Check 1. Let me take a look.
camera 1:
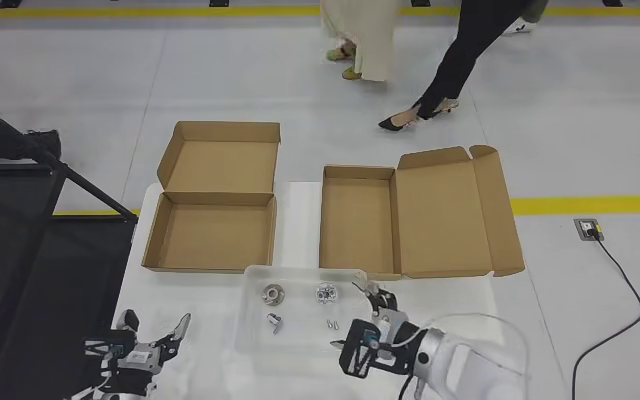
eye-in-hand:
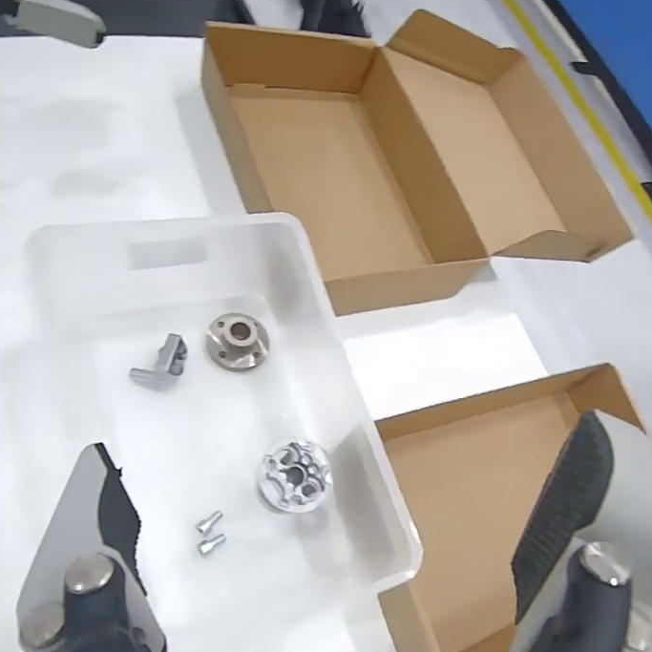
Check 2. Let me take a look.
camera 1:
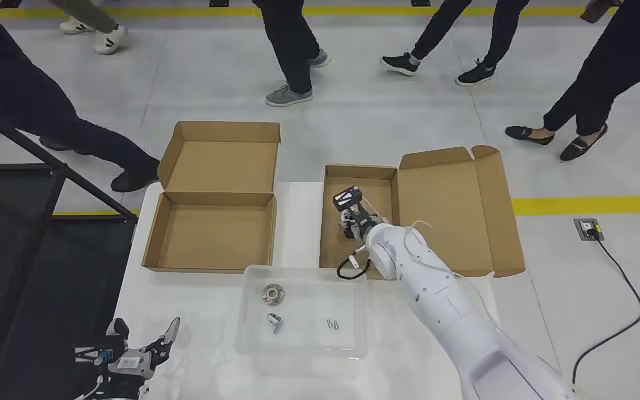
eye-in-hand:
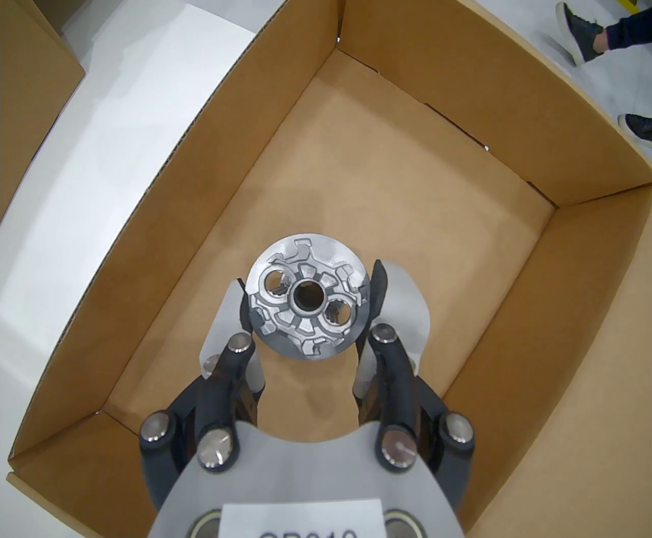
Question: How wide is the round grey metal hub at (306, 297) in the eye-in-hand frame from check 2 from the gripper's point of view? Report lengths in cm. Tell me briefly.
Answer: Best guess: 5.2 cm.

